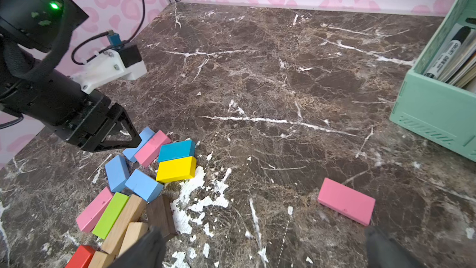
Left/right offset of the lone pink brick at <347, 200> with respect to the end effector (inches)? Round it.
right 4 in
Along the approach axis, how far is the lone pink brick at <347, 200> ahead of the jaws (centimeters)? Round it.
about 12 cm
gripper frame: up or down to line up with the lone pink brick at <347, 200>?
down
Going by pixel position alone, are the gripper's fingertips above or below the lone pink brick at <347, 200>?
below
